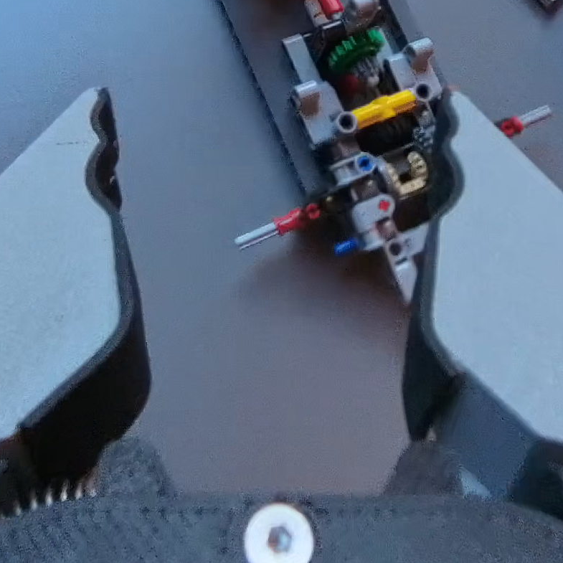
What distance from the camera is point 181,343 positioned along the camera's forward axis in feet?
0.714

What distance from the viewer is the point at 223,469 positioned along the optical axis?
0.221m

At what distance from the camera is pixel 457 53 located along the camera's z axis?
23.2cm

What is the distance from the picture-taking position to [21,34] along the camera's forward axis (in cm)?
20.6

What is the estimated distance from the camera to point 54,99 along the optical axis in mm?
208

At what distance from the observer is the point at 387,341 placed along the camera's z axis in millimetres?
229

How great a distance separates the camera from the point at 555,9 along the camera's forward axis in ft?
0.784

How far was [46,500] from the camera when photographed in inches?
2.87

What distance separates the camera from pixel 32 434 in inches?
2.66
